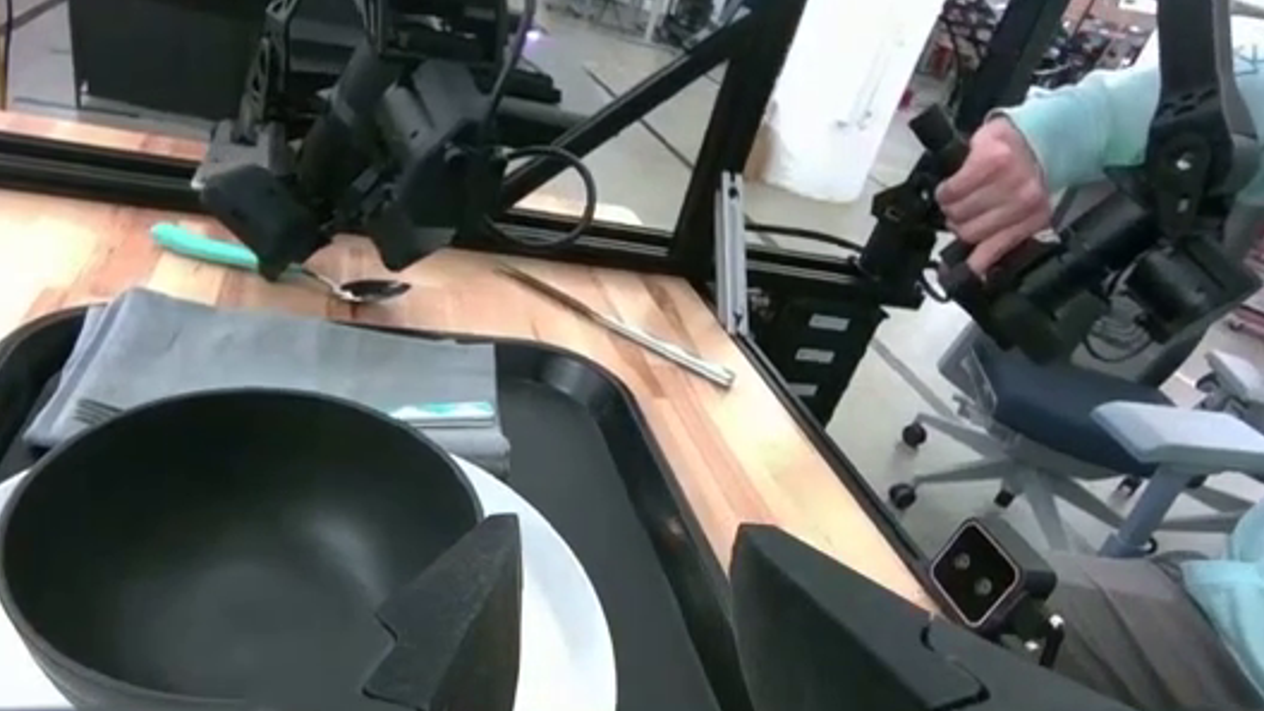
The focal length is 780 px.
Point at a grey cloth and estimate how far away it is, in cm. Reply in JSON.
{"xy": [163, 345], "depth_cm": 45.4}
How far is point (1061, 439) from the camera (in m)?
1.852
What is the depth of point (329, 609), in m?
0.317
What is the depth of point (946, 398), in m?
2.529
